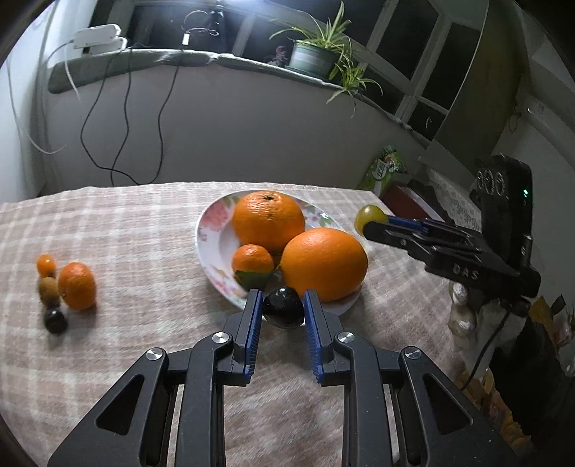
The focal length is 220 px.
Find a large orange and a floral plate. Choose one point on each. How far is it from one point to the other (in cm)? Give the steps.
Large orange: pixel (324, 260), depth ≈ 16.9 cm
Floral plate: pixel (216, 240), depth ≈ 20.9 cm
Gap in the image plane ≈ 9.8 cm
Depth gap = 20.9 − 16.9 = 4.0 cm
Straight-line distance = √(gap in the image plane² + depth gap²) = √(9.8² + 4.0²) = 10.6 cm
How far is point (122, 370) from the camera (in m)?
0.111
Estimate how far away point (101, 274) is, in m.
0.156
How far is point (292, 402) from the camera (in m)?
0.137
